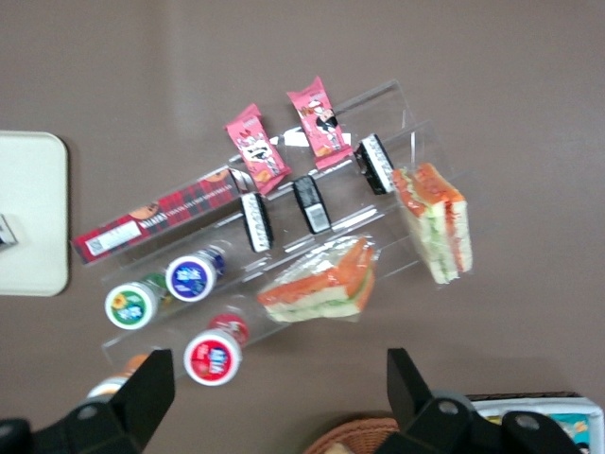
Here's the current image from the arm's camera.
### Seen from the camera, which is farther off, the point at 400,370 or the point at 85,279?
The point at 85,279

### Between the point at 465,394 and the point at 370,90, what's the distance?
20.9 inches

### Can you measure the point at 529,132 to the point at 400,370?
23.9 inches

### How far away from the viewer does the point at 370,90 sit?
22.9 inches

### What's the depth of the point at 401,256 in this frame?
23.6 inches

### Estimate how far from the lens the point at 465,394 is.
24.1 inches

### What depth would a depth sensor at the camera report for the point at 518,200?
23.3 inches

